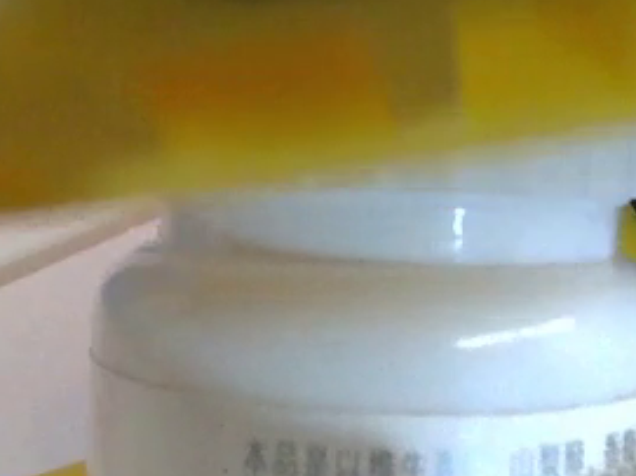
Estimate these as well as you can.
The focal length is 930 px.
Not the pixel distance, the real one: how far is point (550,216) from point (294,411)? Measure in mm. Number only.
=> 21
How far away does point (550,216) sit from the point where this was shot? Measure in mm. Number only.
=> 60
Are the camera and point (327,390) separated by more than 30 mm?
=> Yes.
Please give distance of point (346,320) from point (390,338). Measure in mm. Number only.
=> 3
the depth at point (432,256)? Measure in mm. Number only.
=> 58
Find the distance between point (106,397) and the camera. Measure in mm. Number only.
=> 64
